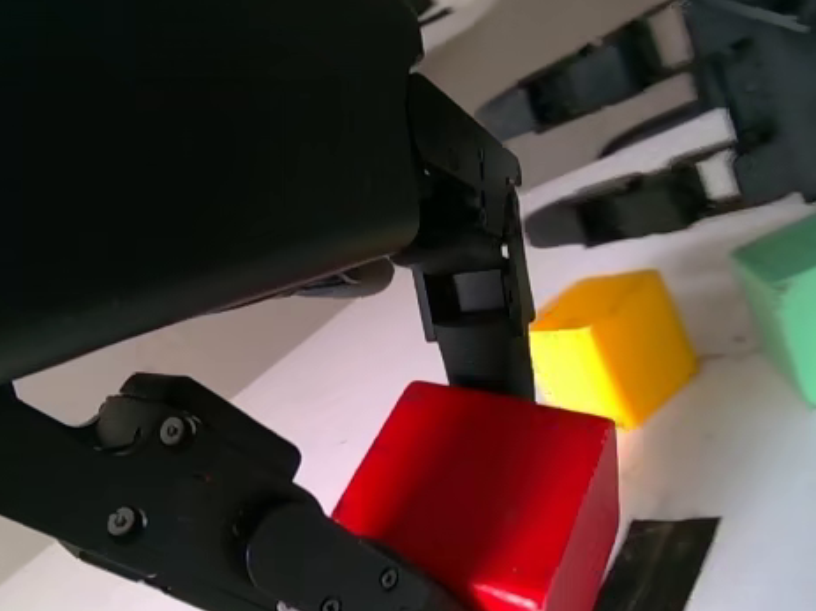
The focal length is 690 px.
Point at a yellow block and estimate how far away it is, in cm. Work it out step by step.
Location: (614, 356)
Opposite edges: (581, 283), (639, 424)
Apparent size = √((639 − 581)² + (424 − 283)²) = 152 px
True size ≈ 5.8 cm
Depth = focal length × true size / apparent size = 690 × 5.8 / 152 = 26.3 cm
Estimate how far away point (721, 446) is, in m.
0.218
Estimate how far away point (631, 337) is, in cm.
24.5
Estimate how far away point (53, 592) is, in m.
0.455
